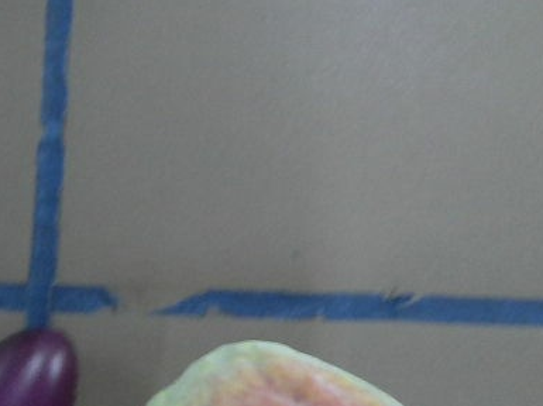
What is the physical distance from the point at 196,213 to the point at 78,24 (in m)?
0.086

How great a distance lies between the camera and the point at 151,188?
0.241 metres

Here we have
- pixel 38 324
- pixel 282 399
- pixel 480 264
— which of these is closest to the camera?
pixel 282 399

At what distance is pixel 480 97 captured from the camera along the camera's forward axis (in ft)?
0.852

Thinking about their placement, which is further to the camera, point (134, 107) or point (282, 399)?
point (134, 107)

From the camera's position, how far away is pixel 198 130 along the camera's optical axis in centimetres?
24.7

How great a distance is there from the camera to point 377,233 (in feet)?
0.811

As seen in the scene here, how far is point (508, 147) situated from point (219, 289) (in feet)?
0.404

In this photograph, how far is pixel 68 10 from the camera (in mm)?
249

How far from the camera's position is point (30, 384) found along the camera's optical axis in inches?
7.79

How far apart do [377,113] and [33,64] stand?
0.435ft

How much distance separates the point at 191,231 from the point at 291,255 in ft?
0.125

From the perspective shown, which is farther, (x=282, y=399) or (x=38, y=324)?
(x=38, y=324)

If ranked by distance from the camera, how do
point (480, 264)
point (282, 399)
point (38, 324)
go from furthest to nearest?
point (480, 264)
point (38, 324)
point (282, 399)

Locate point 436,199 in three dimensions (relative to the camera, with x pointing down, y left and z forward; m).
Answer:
(-0.001, -0.062, 0.252)

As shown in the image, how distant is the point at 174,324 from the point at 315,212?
67mm

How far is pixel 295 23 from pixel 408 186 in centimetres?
7.7

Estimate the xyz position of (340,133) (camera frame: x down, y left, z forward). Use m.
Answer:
(-0.027, -0.026, 0.252)

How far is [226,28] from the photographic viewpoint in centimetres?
25.4

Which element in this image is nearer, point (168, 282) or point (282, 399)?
point (282, 399)

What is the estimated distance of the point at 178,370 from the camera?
0.232m

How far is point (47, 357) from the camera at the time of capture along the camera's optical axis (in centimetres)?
20.3

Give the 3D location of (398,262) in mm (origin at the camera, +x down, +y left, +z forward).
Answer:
(22, -47, 246)
